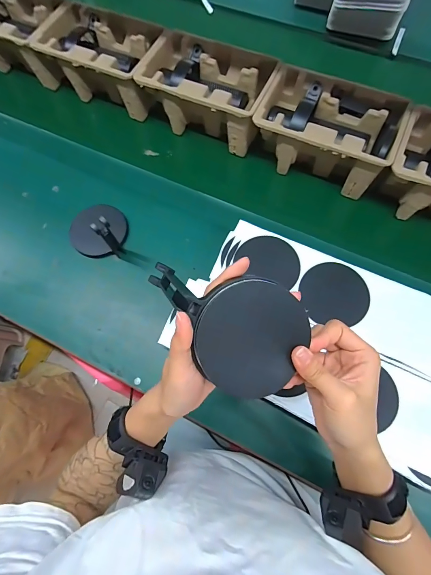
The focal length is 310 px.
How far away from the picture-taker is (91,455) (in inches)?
13.60

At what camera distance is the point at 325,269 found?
1.438 feet

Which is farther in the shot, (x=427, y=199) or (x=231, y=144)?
(x=231, y=144)

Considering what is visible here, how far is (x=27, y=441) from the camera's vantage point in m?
0.80

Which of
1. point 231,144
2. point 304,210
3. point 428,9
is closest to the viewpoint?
point 231,144

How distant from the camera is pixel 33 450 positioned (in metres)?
0.81

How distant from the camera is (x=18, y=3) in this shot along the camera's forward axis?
0.66 meters

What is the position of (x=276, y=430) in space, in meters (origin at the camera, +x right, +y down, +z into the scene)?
(0.094, 0.219, 0.475)

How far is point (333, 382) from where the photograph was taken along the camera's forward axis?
25.2 centimetres

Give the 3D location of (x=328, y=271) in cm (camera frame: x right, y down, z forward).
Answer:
(15.9, -2.2, 43.5)

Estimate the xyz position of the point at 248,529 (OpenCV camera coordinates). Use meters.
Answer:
(0.028, 0.210, 0.269)

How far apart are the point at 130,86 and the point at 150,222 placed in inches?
10.54

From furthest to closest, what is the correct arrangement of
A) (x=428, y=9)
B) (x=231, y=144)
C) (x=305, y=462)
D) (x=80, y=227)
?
(x=428, y=9) → (x=231, y=144) → (x=80, y=227) → (x=305, y=462)

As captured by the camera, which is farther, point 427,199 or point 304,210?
point 304,210

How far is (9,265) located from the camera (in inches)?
21.45

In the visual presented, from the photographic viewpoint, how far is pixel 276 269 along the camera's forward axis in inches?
17.49

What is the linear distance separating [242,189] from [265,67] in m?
0.24

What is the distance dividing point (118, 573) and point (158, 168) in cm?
67.1

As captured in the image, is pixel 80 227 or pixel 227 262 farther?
pixel 80 227

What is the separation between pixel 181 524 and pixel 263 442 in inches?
9.36

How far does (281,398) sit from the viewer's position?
394 mm

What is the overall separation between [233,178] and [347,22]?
0.44m

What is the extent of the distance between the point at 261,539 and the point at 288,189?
23.75 inches
